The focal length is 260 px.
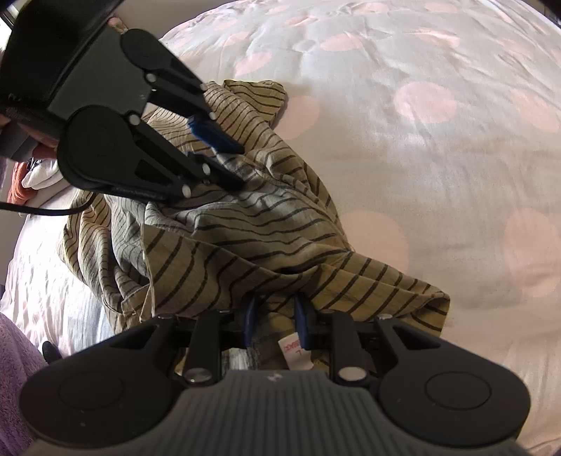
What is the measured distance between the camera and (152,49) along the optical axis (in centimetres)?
13.8

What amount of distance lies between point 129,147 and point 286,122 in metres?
0.181

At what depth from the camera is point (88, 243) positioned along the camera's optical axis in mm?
257

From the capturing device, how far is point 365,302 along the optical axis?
13.5 centimetres

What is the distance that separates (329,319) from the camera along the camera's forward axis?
0.093 metres

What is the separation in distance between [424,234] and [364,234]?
0.046 meters

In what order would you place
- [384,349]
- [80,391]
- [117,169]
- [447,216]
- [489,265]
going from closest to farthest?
[80,391] < [384,349] < [117,169] < [489,265] < [447,216]

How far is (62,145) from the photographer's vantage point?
0.088 metres

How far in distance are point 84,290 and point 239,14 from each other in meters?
0.791

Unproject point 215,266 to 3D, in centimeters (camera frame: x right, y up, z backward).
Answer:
(-3.3, -1.8, -13.8)

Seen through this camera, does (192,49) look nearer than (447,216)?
No

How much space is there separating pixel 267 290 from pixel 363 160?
14.2 centimetres

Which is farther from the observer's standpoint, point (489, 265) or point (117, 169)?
point (489, 265)

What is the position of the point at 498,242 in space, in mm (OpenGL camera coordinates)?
(164, -6, -141)

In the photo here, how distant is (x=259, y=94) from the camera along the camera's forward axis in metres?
0.277

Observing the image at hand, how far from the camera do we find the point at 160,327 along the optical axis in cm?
7.7

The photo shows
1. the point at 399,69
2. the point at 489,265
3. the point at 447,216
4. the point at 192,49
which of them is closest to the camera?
the point at 489,265

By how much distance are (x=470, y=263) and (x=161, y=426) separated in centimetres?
19.4

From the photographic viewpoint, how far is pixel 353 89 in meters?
0.251

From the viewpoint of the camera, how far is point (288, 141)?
0.251 metres

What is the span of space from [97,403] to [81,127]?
124 mm

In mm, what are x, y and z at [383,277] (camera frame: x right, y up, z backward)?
(59, -24, -135)
